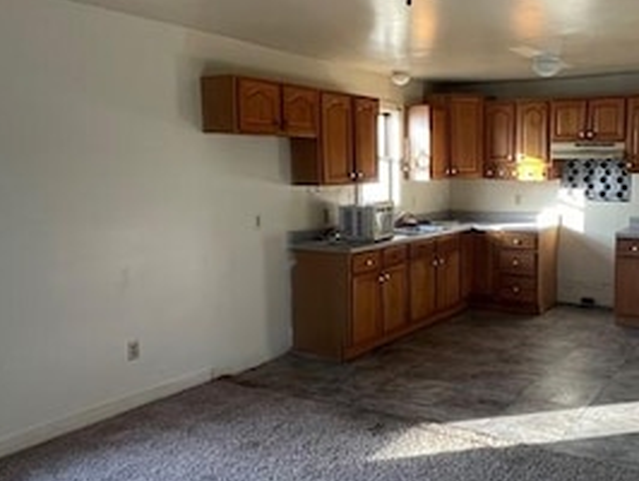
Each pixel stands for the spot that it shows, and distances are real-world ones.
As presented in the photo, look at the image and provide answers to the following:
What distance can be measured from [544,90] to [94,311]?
191 inches

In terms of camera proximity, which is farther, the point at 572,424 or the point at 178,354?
the point at 178,354

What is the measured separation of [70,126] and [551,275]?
4696mm

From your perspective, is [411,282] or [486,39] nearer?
[486,39]

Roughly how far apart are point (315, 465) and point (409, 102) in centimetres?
438

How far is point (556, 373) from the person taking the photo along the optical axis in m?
4.35

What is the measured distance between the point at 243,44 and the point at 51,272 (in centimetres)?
209

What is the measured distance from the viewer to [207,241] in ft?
15.4

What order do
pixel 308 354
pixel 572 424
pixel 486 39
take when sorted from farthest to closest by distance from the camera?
pixel 308 354
pixel 486 39
pixel 572 424

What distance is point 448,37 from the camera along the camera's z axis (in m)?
4.31

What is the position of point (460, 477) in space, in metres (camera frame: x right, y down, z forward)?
(0.71, 1.16, 2.99)

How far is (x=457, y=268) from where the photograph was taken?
6.28 metres

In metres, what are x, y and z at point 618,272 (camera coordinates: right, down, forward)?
(2.87, 0.31, 5.48)

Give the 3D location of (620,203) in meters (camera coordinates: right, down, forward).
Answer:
(3.16, -0.39, 5.97)

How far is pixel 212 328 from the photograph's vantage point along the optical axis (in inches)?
187

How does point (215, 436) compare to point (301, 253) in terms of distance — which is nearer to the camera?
point (215, 436)

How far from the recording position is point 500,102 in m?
6.44

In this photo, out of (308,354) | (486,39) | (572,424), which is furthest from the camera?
(308,354)

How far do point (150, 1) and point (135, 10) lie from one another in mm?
288

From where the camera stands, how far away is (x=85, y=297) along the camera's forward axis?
4041 millimetres

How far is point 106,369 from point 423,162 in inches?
149

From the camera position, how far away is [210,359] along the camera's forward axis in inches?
187

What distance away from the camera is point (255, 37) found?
463 centimetres
